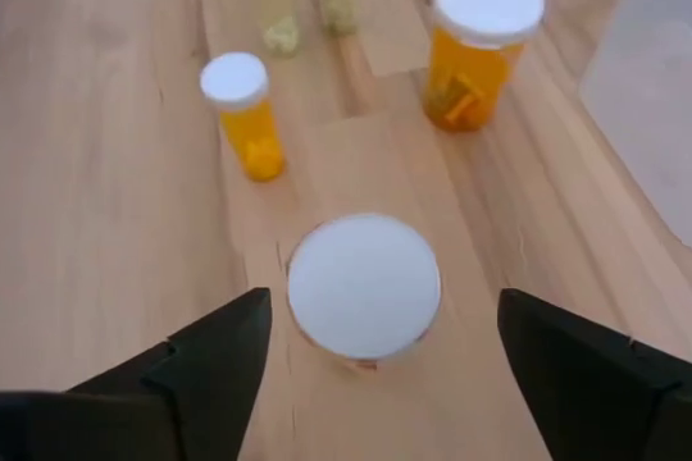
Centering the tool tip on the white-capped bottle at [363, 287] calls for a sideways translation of 0.7 centimeters to the left.
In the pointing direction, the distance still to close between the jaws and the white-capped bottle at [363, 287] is 1.1 centimeters.
